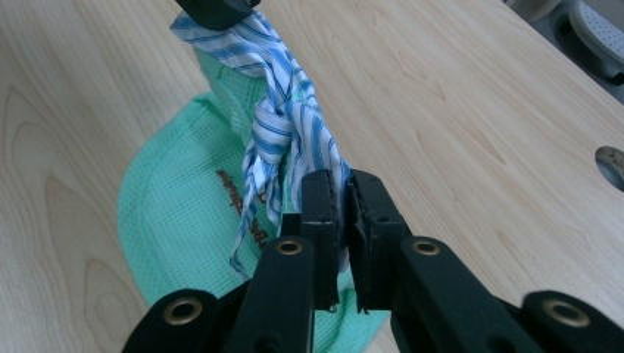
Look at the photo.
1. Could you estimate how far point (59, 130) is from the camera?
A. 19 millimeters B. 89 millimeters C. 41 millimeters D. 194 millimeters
D
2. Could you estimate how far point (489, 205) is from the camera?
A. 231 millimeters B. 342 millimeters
A
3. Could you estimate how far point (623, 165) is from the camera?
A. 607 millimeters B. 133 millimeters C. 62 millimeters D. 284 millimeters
D
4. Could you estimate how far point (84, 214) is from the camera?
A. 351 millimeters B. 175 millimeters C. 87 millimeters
B
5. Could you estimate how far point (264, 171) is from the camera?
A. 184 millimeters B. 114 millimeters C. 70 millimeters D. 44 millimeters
B
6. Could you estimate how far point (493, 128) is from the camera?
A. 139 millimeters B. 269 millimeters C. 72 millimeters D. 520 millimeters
B
